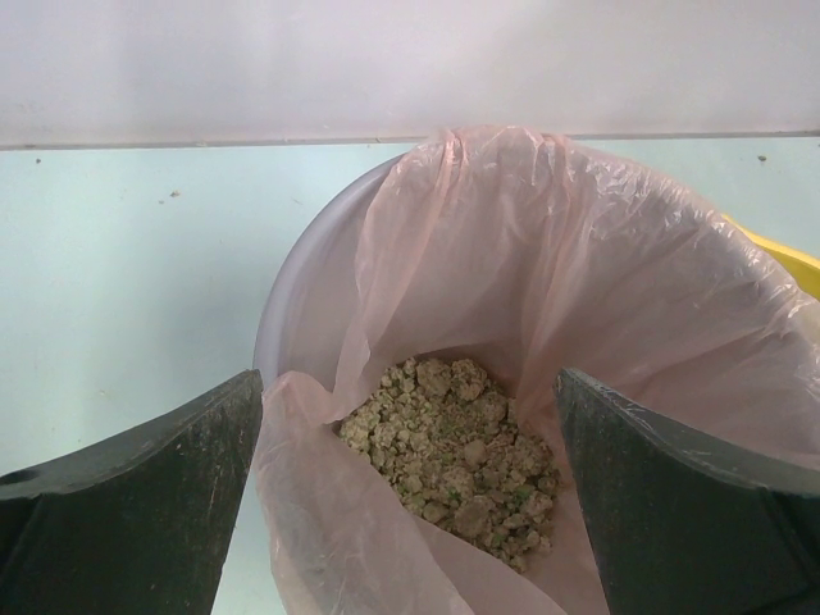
Q1. whats the distance gripper tips -> the pink bag at <615, 282>
Report lengths in metres. Digits only.
A1. 0.147

